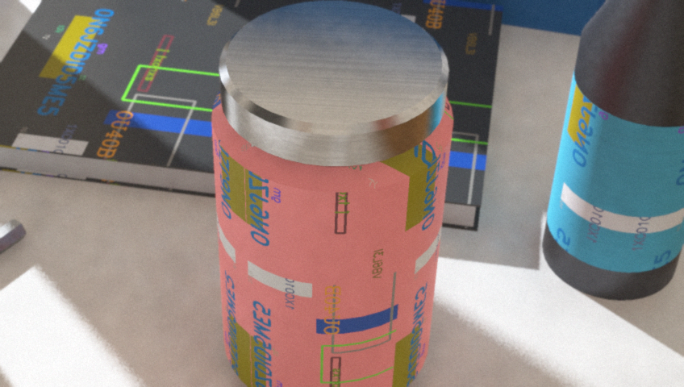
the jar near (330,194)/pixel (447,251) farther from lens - Pixel (447,251).
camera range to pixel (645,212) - 0.42 meters.
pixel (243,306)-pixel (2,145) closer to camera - Pixel (243,306).
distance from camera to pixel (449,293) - 0.45 meters.
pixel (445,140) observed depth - 0.35 meters.
